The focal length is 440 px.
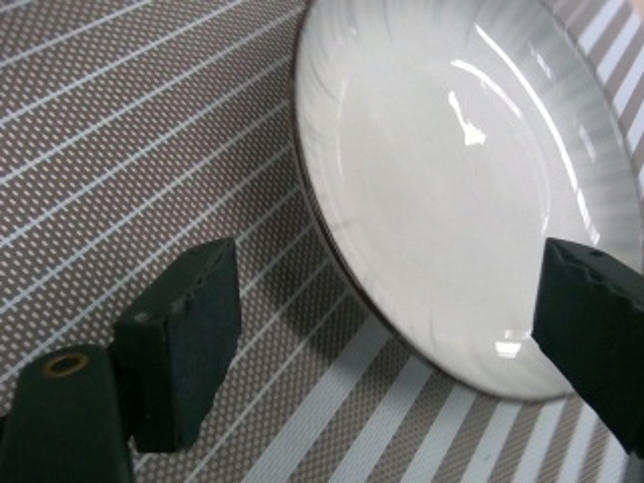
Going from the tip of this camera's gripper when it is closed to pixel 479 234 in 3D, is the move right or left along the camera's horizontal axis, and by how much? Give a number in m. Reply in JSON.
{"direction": "right", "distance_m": 0.050}

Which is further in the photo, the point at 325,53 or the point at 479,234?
the point at 479,234

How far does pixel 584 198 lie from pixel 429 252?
0.102 meters

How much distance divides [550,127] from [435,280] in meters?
0.114

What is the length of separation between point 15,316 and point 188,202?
0.052 m

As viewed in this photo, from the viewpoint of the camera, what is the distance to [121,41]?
0.137 m

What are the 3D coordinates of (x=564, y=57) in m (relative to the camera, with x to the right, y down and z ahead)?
(0.119, -0.090, 0.205)

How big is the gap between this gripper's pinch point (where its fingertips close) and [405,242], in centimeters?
5.2

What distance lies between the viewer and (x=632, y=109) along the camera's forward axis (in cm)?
28.2

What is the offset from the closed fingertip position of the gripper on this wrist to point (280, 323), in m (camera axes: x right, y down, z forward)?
(-0.029, 0.020, 0.028)

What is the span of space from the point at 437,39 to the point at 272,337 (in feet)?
0.479

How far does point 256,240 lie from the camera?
0.142 metres

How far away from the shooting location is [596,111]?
20.8cm

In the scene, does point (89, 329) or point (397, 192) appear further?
point (397, 192)

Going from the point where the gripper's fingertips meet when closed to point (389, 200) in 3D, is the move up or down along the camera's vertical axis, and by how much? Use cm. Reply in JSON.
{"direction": "up", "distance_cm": 2.2}

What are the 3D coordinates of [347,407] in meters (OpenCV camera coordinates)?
(0.008, 0.055, 0.143)

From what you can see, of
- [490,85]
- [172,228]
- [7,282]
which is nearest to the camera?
[7,282]

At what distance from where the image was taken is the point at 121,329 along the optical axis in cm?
6.4

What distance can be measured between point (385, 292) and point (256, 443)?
2.38 inches

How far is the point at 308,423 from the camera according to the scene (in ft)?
0.448

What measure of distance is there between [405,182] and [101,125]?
0.339ft

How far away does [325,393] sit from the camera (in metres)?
0.141

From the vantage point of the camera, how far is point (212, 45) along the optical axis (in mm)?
151

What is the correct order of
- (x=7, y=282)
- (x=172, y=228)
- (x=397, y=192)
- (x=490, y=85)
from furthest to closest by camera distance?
1. (x=490, y=85)
2. (x=397, y=192)
3. (x=172, y=228)
4. (x=7, y=282)

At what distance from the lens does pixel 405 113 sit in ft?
0.575

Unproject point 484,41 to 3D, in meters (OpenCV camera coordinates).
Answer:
(0.076, -0.094, 0.200)
